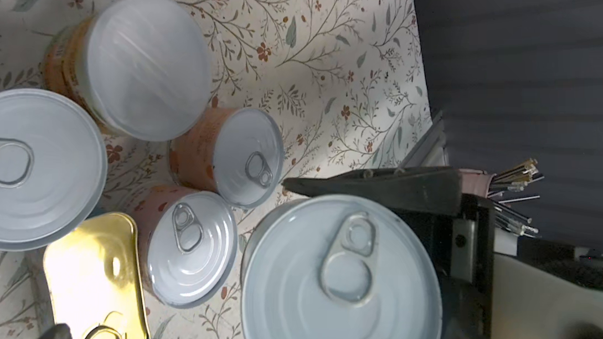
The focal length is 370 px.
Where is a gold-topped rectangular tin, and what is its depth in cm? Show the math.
Position in the image: (99, 291)
Edges: (52, 313), (143, 300)
Size in pixels = √((143 - 52)² + (313 - 300)²) = 92 px
Physical size ≈ 5.4 cm
Depth = focal length · physical size / size in pixels = 370 · 5.4 / 92 = 21.7 cm
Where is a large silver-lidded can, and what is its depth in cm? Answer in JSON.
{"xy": [19, 169], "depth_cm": 18.3}
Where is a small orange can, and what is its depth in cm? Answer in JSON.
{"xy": [243, 155], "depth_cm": 28.7}
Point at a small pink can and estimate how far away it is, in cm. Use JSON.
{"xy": [191, 246], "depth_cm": 25.7}
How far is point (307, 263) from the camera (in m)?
0.142
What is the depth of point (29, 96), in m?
0.183
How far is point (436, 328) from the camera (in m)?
0.139
